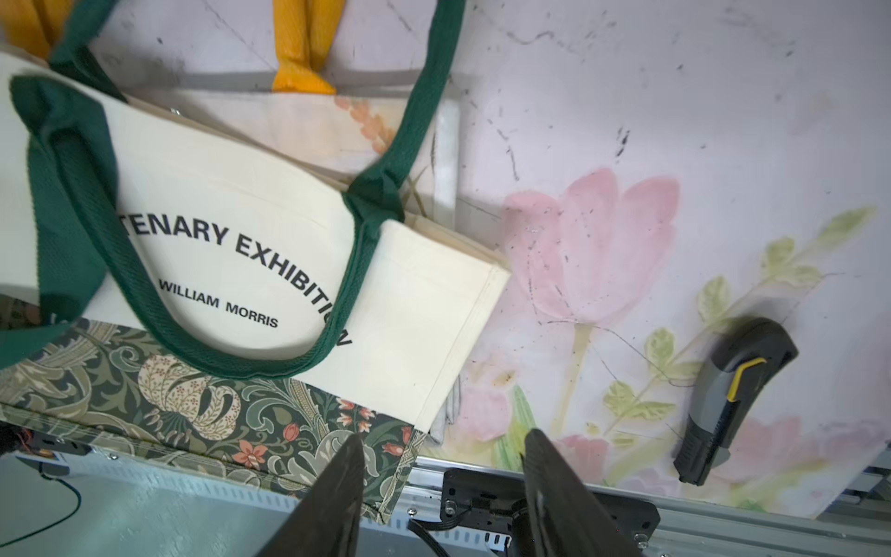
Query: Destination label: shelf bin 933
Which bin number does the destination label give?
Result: The label gives bin 933.
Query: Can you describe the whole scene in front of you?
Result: A cream fabric bag with green handles and printed lettering lies on the left, over a dark floral-patterned panel, with yellow straps showing near the top. On the right, a dark grey and yellow utility knife rests on a worn, pale surface printed with pink flowers and green leaves. Two dark gripper fingers reach in from the bottom edge, near some metal rails and cables.
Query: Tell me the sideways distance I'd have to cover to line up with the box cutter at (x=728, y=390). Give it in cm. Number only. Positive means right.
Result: +18.8
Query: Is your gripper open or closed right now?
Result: Your gripper is open.
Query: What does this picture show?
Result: A cream tote bag with green handles and a dark grey utility knife with a yellow slider lie on a pale surface with a faded floral print.
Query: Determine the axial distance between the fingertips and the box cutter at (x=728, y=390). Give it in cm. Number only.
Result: 9.0
